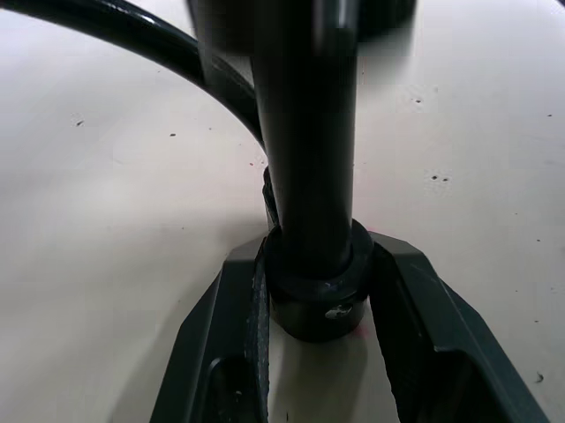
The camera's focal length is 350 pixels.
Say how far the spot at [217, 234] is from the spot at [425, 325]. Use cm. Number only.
7.3
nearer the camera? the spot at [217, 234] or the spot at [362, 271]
spot at [362, 271]
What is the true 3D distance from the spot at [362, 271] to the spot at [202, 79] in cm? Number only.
5.6
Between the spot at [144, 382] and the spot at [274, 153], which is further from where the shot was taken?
spot at [144, 382]
